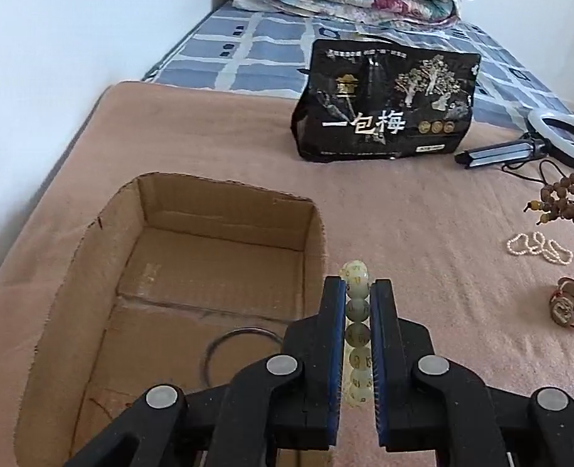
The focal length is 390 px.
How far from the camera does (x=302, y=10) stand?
0.987 m

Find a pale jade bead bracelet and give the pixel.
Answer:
(357,336)

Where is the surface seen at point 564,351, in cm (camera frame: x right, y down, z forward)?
(25.5, 12.2, 28.6)

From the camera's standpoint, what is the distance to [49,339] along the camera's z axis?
20.8 centimetres

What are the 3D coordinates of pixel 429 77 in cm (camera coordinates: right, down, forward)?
(17.1, -19.1, 42.4)

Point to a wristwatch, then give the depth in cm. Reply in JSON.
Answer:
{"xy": [570, 304], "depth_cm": 29.9}

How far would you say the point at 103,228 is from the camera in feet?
0.928

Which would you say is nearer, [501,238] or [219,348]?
[219,348]

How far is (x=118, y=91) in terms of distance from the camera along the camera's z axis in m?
0.509

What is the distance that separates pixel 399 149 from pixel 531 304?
10.16 inches

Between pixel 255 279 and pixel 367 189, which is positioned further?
pixel 367 189

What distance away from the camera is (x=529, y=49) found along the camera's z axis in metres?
1.410

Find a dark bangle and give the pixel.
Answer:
(241, 348)

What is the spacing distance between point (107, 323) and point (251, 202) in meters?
0.158

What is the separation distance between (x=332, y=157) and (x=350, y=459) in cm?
34.7

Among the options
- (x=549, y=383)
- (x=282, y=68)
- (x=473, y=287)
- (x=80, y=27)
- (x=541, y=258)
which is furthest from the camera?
(x=282, y=68)

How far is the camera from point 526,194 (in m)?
0.463

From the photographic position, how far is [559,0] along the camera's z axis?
120.2 centimetres

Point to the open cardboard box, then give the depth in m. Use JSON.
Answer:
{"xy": [59, 311], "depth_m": 0.223}

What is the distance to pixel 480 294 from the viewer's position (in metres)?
0.336

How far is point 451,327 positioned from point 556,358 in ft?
0.368
